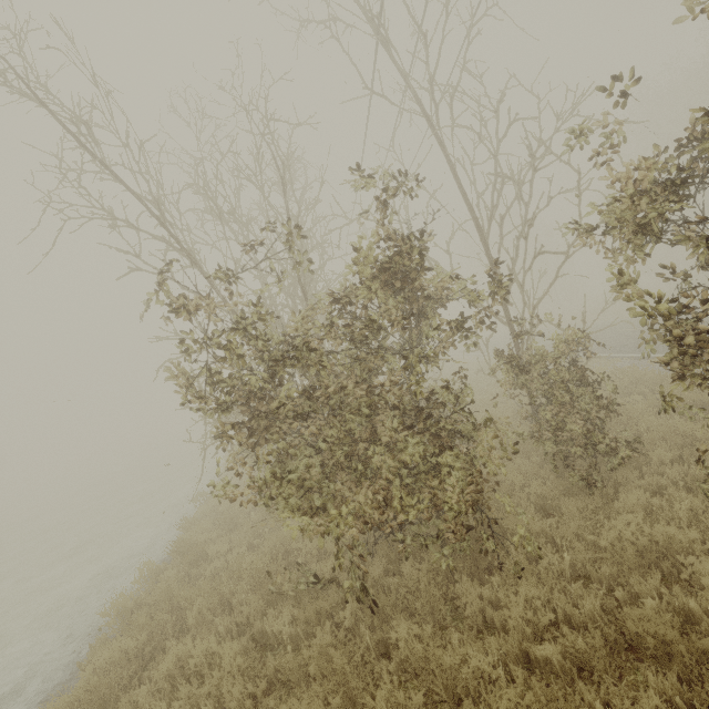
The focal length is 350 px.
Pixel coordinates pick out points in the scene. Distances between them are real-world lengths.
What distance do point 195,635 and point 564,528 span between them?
6.17 meters

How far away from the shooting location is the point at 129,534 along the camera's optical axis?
14312mm

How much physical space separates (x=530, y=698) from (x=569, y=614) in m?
1.35

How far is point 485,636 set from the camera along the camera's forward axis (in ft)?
13.4

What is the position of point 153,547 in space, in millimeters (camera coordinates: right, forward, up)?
(-6438, 11352, -6190)

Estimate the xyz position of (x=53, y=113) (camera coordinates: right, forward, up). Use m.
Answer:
(-4.84, 5.71, 3.88)

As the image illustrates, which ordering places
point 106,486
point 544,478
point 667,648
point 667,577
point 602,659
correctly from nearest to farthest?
point 667,648 < point 602,659 < point 667,577 < point 544,478 < point 106,486

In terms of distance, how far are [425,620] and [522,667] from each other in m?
1.28

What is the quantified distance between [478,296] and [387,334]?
1413 mm

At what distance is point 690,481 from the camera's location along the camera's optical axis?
568 cm

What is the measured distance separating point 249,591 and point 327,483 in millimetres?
3236

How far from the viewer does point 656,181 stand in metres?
3.41

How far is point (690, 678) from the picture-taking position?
3174 mm

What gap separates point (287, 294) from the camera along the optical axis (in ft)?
31.0

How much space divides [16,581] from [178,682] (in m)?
14.0

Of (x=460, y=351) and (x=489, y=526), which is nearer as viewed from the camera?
(x=489, y=526)

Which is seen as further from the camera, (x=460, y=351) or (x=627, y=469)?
(x=460, y=351)

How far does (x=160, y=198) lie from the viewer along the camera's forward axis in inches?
278

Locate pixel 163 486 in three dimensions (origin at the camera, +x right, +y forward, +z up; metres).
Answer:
(-11.16, 20.70, -7.73)

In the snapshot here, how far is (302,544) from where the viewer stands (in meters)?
7.07

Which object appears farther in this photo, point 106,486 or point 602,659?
point 106,486

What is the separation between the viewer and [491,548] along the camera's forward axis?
464 cm

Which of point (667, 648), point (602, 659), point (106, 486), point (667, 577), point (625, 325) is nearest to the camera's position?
point (667, 648)
